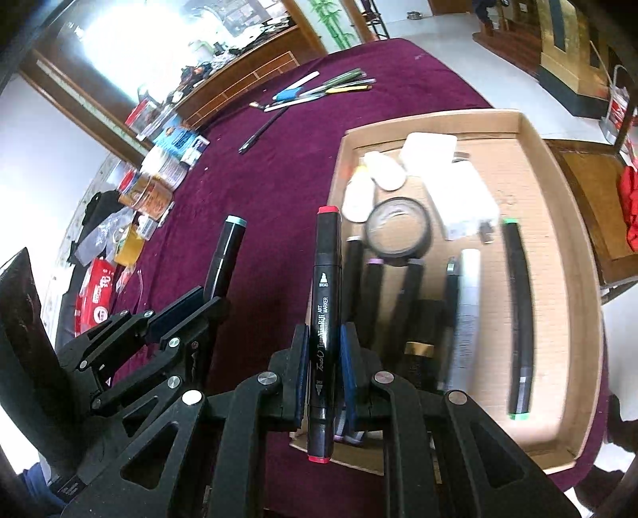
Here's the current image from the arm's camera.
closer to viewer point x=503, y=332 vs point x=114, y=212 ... point x=503, y=332
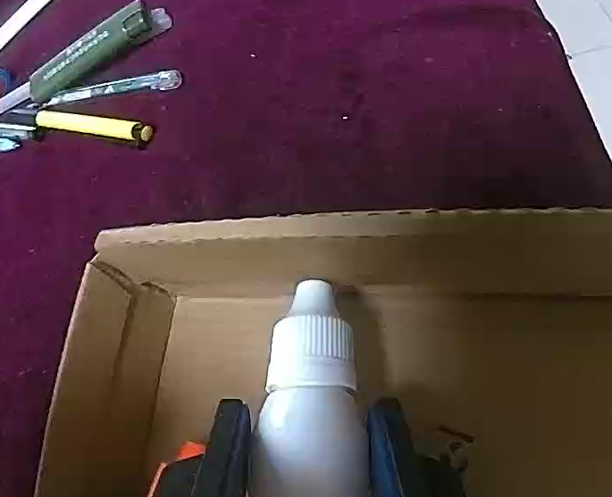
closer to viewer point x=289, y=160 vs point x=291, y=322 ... point x=291, y=322
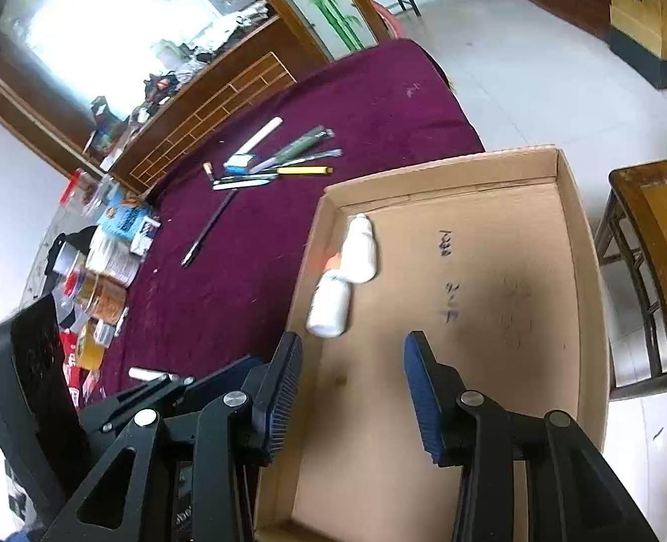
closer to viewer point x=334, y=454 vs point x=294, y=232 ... point x=334, y=454
